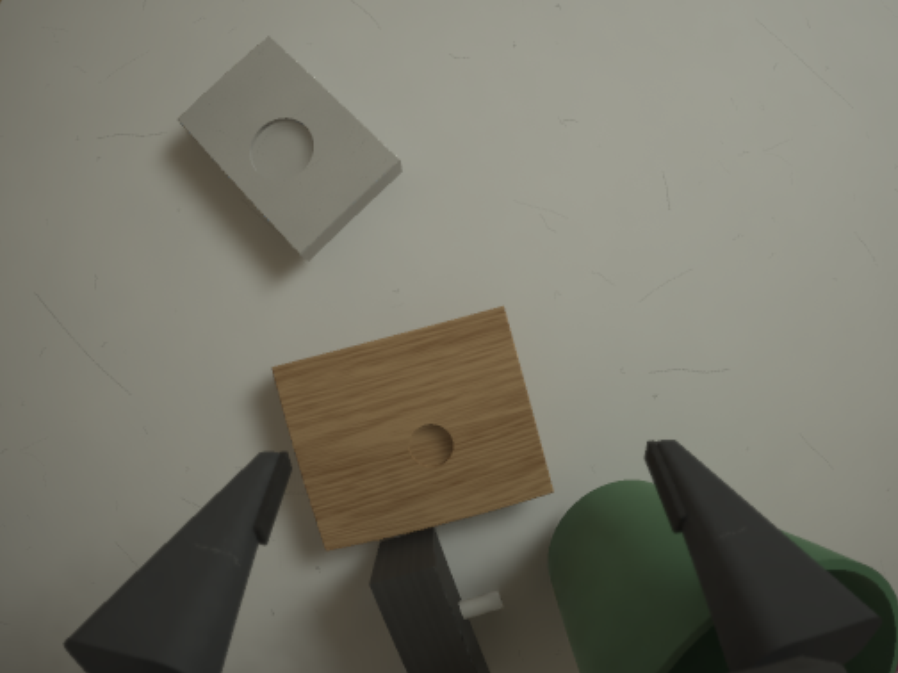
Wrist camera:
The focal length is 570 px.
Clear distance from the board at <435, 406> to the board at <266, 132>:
4 cm
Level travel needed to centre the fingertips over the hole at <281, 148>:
13 cm
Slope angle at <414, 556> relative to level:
90°
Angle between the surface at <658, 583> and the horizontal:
87°
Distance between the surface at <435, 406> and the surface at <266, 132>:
13 cm
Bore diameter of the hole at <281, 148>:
3 cm
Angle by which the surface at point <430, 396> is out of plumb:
90°
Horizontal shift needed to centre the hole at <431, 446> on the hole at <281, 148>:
13 cm
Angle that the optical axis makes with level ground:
88°
